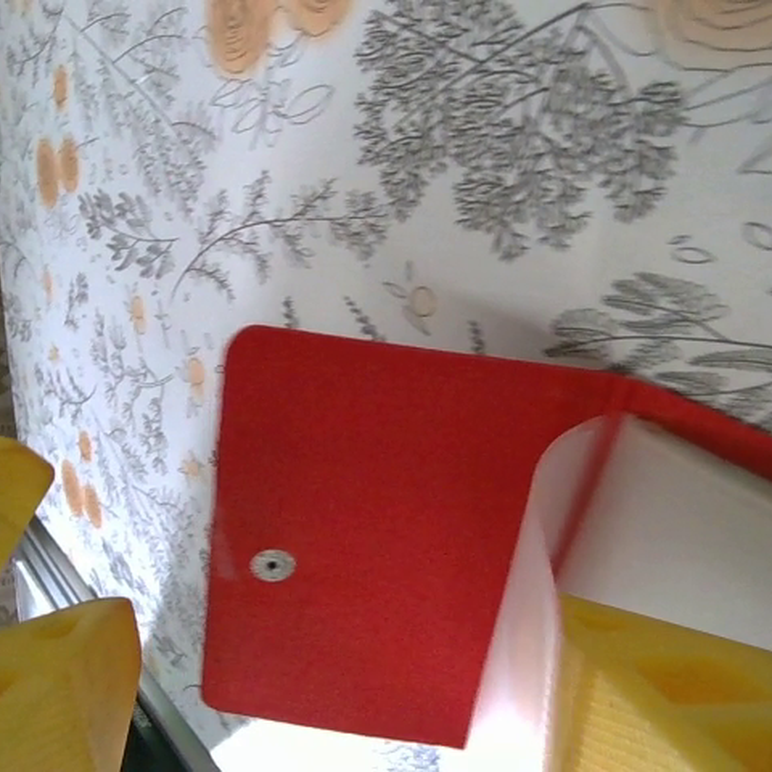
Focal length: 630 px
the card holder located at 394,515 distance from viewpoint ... 0.126m
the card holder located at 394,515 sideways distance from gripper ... 0.014m to the right
